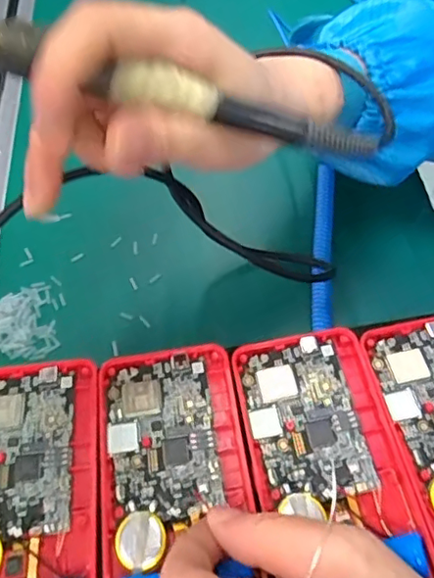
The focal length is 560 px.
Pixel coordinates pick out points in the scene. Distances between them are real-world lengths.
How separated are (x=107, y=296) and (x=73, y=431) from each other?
116 mm

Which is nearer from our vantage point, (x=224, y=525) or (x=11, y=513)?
(x=224, y=525)

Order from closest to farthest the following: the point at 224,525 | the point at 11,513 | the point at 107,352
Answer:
the point at 224,525
the point at 11,513
the point at 107,352

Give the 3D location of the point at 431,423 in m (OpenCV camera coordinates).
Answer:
(0.094, 0.057, 0.263)

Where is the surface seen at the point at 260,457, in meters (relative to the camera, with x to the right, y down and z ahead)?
(0.018, 0.070, 0.258)

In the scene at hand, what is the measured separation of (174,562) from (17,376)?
4.57 inches

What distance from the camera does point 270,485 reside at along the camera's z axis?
0.253 metres

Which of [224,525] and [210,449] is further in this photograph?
[210,449]

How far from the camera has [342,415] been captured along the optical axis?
0.265m

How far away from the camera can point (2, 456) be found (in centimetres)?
26.0

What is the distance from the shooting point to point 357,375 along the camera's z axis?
10.98 inches

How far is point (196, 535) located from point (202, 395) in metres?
0.062

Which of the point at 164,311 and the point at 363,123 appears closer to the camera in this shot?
the point at 363,123

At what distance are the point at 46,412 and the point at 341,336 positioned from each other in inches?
5.67

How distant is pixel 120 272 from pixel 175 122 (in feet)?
0.631

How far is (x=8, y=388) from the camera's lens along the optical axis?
0.274m

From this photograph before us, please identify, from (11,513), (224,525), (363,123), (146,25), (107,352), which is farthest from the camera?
(107,352)

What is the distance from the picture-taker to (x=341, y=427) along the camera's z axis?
0.264 m

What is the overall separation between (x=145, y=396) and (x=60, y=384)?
0.136ft

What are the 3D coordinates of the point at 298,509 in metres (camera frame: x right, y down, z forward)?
(0.033, 0.087, 0.248)

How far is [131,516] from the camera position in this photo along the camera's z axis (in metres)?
0.247

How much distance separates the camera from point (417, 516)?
24.8 cm

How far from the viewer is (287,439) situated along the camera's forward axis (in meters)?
0.264
